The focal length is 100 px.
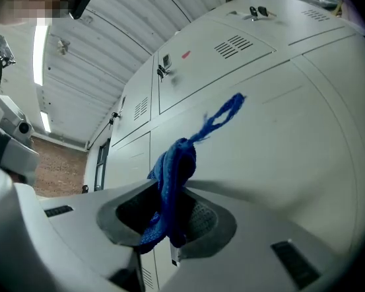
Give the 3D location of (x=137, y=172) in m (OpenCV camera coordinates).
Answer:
(-0.101, 0.062, 0.213)

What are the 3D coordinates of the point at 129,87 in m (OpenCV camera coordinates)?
(-0.286, -0.314, 0.436)

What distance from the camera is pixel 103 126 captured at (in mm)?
2233

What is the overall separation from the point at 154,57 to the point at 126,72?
1.442m

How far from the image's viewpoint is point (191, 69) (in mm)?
189

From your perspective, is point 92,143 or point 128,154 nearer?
point 128,154

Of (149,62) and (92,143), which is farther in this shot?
(92,143)

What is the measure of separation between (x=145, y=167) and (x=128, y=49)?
169.6cm

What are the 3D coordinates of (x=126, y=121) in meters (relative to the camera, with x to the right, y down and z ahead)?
(-0.204, -0.086, 0.322)

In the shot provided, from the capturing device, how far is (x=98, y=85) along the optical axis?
1.261 metres

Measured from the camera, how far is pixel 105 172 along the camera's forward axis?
230.3 cm

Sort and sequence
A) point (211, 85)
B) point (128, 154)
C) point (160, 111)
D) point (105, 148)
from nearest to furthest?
point (211, 85) → point (160, 111) → point (128, 154) → point (105, 148)

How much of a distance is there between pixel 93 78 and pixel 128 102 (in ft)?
5.820

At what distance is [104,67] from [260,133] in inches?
79.04

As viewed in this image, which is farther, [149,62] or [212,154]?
[149,62]

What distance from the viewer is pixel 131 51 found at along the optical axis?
0.945 metres

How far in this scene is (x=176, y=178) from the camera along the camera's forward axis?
0.092 meters

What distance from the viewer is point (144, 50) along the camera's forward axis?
98.7 cm

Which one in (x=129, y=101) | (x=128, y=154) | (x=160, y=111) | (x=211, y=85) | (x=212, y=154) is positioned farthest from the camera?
(x=129, y=101)

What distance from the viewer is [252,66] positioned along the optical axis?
113 mm

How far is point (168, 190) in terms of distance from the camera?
90 mm

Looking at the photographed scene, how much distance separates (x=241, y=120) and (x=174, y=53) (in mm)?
324

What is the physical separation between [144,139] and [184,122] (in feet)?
0.370
